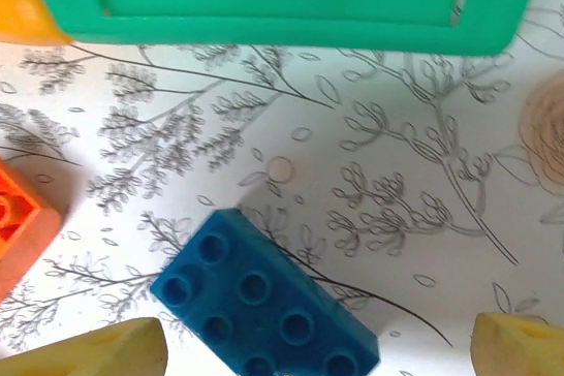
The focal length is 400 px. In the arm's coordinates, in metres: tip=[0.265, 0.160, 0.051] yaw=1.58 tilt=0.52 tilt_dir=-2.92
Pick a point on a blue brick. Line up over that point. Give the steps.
Blue brick: at (252, 305)
Spot straight below the gripper: (326, 314)
Gap right in the picture ≈ -0.020 m
Gap up in the picture ≈ 0.003 m
Picture right, in the arm's axes = (cos(yaw), sin(yaw)) = (cos(1.58), sin(1.58)) = (-0.009, 1.000)
Picture up, in the arm's axes = (-sin(yaw), cos(yaw)) = (-1.000, -0.009)
Move = gap right · picture right + gap up · picture up = -0.020 · (-0.009, 1.000) + 0.003 · (-1.000, -0.009) = (-0.003, -0.020) m
New position = tip + move = (0.265, 0.160) + (-0.003, -0.020) = (0.262, 0.140) m
Distance to move = √((-0.003)² + (-0.020)²) = 0.02022 m
Lined up before the move (within 0.02 m)? 0.02022 ≥ 0.02, so no
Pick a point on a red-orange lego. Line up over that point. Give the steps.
Red-orange lego: at (20, 224)
Spot straight below the gripper: (326, 314)
Gap right in the picture ≈ -0.099 m
Gap up in the picture ≈ 0.025 m
Picture right, in the arm's axes = (cos(yaw), sin(yaw)) = (cos(1.58), sin(1.58)) = (-0.009, 1.000)
Picture up, in the arm's axes = (-sin(yaw), cos(yaw)) = (-1.000, -0.009)
Move = gap right · picture right + gap up · picture up = -0.099 · (-0.009, 1.000) + 0.025 · (-1.000, -0.009) = (-0.024, -0.099) m
New position = tip + move = (0.265, 0.160) + (-0.024, -0.099) = (0.241, 0.061) m
Distance to move = √((-0.024)² + (-0.099)²) = 0.102 m
Lined up before the move (within 0.02 m)? 0.102 ≥ 0.02, so no
